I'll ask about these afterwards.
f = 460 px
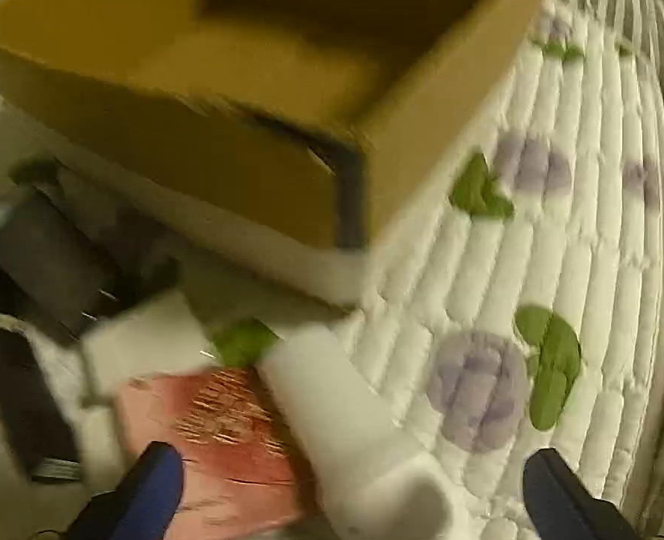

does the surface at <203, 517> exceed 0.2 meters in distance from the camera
no
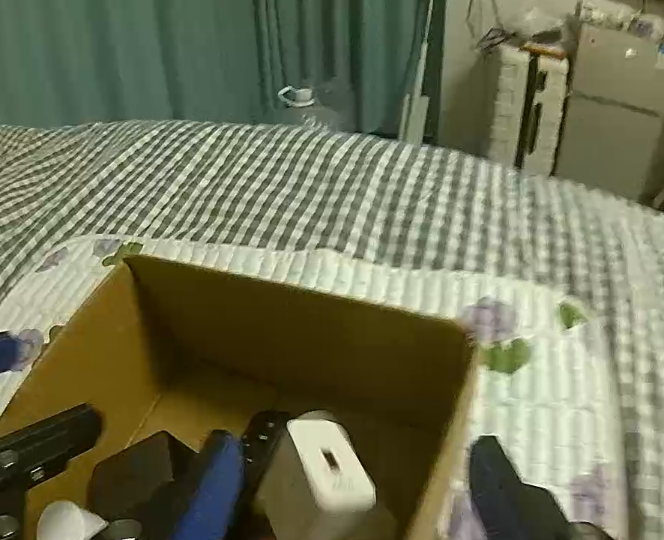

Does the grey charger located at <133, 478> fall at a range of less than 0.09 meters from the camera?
no
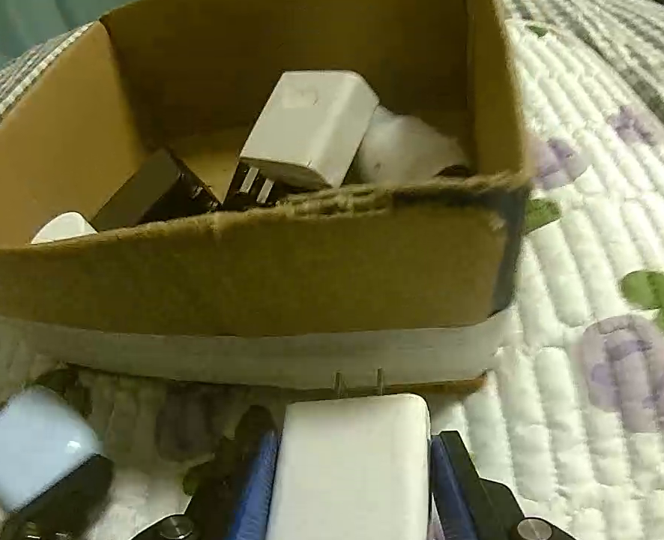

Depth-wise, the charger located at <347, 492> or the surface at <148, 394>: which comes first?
The charger located at <347, 492>, I think.
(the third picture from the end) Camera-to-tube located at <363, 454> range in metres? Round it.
Estimated at 0.14 meters.
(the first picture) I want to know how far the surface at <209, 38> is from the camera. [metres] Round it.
It's 0.28 meters away.
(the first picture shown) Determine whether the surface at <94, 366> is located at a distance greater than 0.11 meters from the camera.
yes
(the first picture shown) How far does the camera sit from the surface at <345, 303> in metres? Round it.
Roughly 0.18 meters from the viewpoint.
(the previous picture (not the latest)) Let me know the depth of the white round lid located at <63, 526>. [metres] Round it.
Its depth is about 0.18 meters.
